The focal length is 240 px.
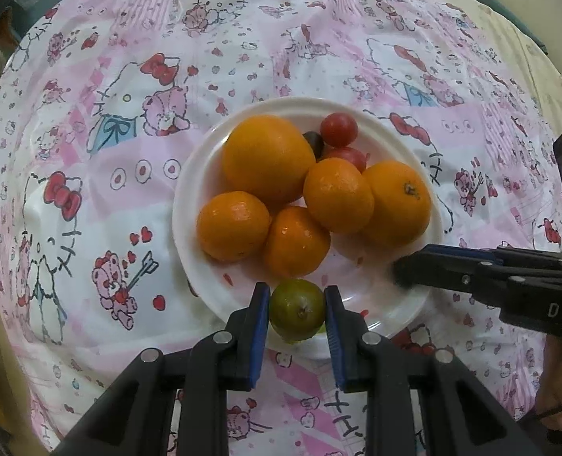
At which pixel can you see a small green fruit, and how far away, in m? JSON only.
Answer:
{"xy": [297, 310], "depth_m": 0.102}

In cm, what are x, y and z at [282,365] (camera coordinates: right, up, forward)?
(0.0, -9.2, 14.5)

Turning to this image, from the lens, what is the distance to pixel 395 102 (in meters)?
0.218

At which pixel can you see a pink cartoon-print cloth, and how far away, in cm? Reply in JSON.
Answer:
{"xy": [135, 95], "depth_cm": 17.6}

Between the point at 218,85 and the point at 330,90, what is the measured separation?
109mm

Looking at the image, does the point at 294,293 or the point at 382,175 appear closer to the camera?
the point at 294,293

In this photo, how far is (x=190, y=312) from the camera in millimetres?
143

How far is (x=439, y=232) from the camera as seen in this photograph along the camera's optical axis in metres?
0.165

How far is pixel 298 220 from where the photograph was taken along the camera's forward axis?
0.137 meters

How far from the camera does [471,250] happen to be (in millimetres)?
122

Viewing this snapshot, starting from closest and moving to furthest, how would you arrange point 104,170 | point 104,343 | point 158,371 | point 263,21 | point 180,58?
point 158,371 → point 104,343 → point 104,170 → point 180,58 → point 263,21

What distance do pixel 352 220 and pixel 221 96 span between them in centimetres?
15.0

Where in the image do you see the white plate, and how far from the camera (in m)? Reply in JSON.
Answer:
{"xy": [385, 317], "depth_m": 0.144}

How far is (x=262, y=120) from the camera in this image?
143 mm

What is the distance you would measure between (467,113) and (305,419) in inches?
14.68

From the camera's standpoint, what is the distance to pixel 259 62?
19.4 cm

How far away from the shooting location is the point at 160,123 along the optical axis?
0.172 m

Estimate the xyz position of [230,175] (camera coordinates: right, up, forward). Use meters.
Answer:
(-0.031, 0.032, 0.147)

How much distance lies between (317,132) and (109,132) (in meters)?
0.182

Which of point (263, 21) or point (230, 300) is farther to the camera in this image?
point (263, 21)
